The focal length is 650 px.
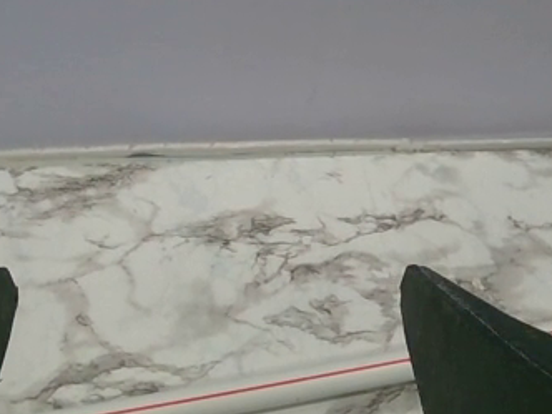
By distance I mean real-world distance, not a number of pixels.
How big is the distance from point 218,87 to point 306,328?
221 mm

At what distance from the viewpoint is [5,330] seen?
0.143 m

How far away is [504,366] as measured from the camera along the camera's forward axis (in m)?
0.094

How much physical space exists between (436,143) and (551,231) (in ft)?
0.445

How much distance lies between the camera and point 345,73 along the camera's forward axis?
58.1 centimetres

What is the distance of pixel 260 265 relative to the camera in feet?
1.854

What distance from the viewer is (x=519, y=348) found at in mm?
96

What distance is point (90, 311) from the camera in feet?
1.713

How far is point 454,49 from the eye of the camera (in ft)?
1.880

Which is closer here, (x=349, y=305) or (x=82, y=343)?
(x=82, y=343)

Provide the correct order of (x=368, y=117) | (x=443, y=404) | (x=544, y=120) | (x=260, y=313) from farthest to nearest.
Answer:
(x=544, y=120), (x=368, y=117), (x=260, y=313), (x=443, y=404)

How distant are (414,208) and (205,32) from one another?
254 millimetres

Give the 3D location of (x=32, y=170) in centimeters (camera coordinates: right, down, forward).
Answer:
(-22.5, -3.4, 58.9)

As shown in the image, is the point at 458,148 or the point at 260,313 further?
the point at 458,148

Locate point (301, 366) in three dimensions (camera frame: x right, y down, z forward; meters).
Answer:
(0.020, 0.126, 0.519)

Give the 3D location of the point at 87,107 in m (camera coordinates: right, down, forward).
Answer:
(-0.168, -0.089, 0.571)

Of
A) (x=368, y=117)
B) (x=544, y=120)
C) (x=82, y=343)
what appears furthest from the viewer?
(x=544, y=120)

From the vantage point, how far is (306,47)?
0.547 metres

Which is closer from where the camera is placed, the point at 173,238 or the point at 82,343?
the point at 82,343

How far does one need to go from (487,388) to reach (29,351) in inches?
18.29

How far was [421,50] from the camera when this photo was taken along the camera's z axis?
56.9cm

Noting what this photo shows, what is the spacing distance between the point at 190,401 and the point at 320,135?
290 millimetres

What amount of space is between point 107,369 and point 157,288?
0.079 meters
